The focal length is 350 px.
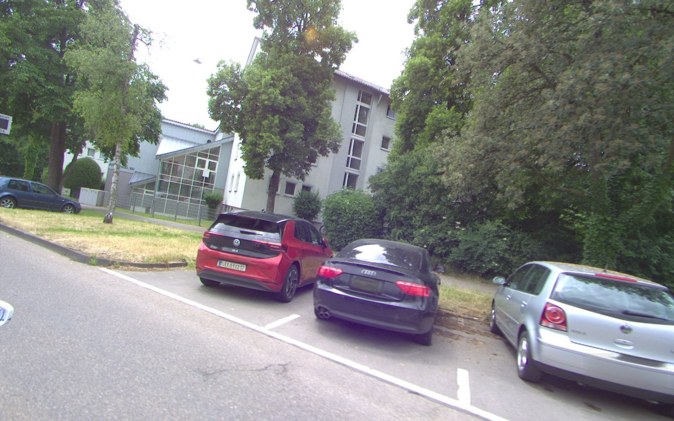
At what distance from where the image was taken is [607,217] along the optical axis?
303 inches

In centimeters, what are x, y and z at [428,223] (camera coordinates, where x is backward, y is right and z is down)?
(-1486, 387, 14)

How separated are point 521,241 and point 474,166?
21.5ft

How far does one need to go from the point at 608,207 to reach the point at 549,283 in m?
4.98

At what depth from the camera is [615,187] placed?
7759 millimetres

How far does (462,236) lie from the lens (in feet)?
44.7

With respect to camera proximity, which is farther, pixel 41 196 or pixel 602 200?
pixel 41 196

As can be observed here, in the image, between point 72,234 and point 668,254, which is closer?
point 72,234

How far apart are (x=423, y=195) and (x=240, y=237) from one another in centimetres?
1110

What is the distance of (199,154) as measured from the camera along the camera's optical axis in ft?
114

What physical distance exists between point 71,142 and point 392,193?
72.2 feet

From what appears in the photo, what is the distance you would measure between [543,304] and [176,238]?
11.6m

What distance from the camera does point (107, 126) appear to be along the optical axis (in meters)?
12.9

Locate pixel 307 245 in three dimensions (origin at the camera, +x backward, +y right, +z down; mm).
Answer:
(-6952, -630, 487)

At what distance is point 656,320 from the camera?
3.56 meters

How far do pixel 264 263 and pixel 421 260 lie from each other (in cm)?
255

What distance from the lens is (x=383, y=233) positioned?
1751cm

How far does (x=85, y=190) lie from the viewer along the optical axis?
2873 centimetres

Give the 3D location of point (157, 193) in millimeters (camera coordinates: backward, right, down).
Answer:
(-30246, -15813, -2255)

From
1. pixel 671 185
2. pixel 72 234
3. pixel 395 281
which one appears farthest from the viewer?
pixel 72 234

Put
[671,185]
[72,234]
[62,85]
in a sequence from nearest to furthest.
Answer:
[671,185], [72,234], [62,85]

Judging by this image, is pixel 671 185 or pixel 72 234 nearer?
pixel 671 185

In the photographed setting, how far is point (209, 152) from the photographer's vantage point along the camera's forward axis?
104 ft
